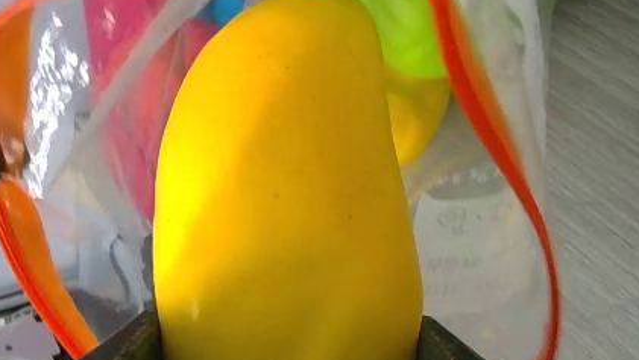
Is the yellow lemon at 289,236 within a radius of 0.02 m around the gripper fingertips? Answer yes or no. no
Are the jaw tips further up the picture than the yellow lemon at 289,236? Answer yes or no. no
